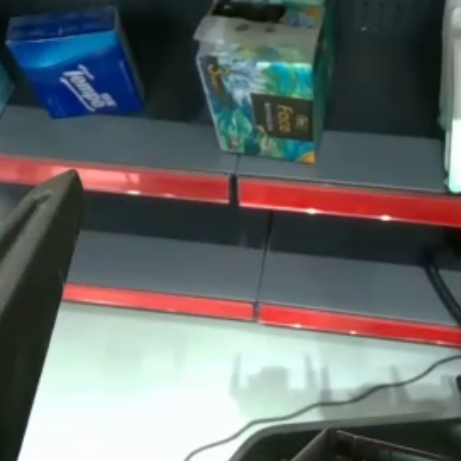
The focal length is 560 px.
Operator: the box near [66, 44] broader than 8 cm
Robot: Yes.
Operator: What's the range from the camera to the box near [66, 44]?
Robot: Somewhere near 70.9 cm.
